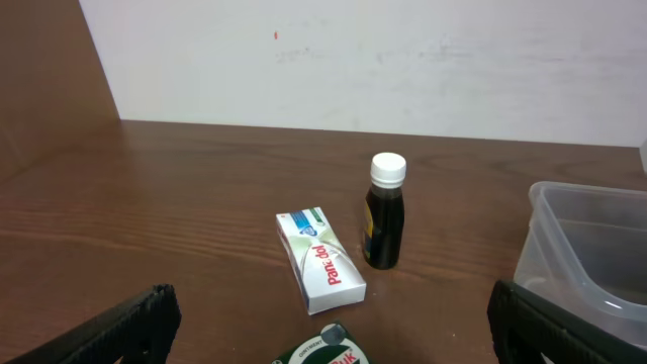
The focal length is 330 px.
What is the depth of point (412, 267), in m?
0.33
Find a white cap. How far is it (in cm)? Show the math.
Location: (389, 163)
Opposite edges: (388, 153), (388, 188)
Span in pixels = 188 − 153 = 35 px
Physical span ≈ 3.1 cm
Depth = focal length × physical span ÷ span in pixels = 330 × 3.1 ÷ 35 = 29.2 cm
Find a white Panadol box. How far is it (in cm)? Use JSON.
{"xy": [329, 278], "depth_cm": 27.6}
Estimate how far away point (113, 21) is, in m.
0.55
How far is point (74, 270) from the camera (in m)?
0.32
